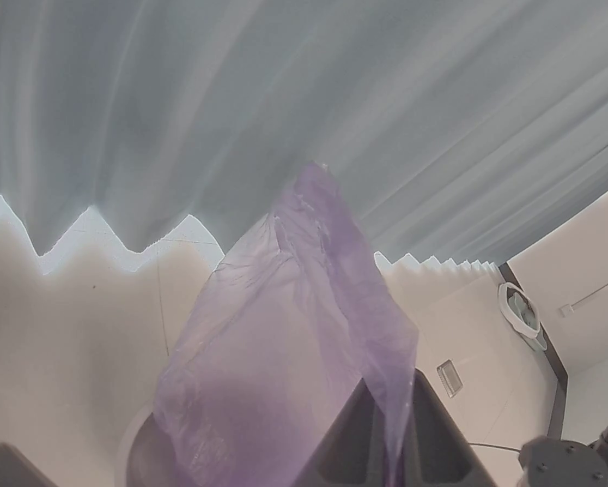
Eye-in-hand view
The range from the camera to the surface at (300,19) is 10.8 in.
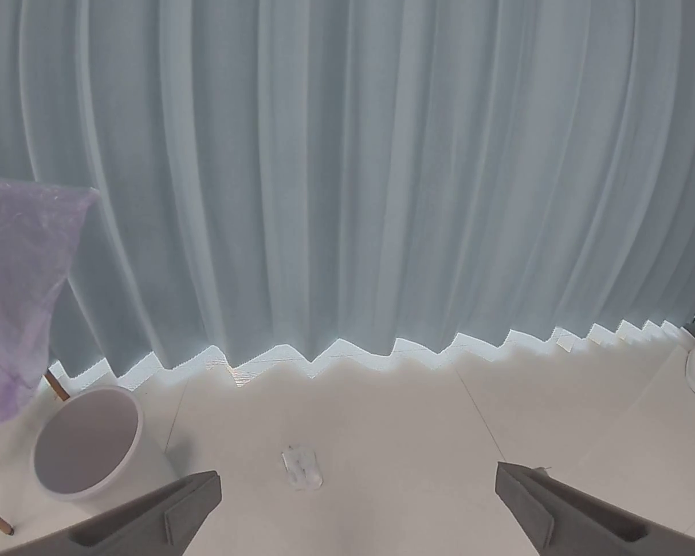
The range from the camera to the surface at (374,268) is 27.5 in.
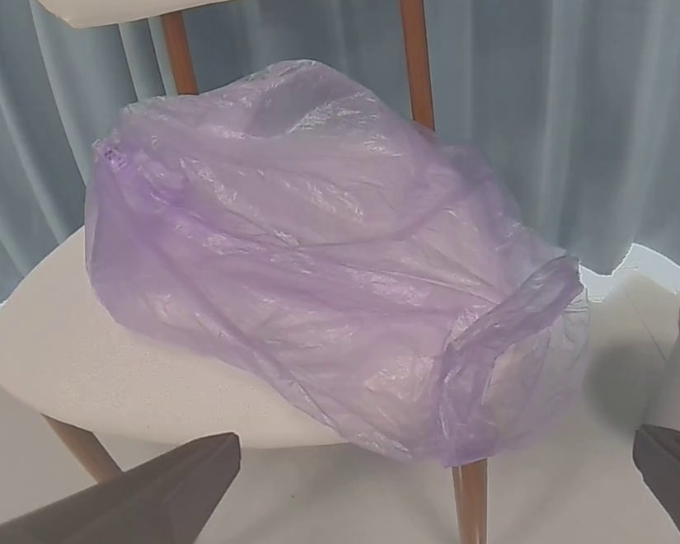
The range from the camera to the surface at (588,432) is 21.6 in.
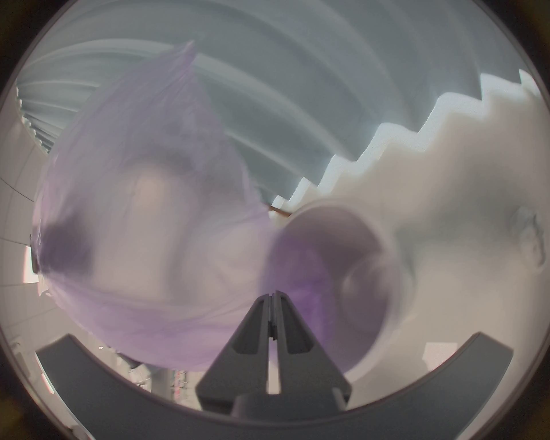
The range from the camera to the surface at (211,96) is 12.2 in.
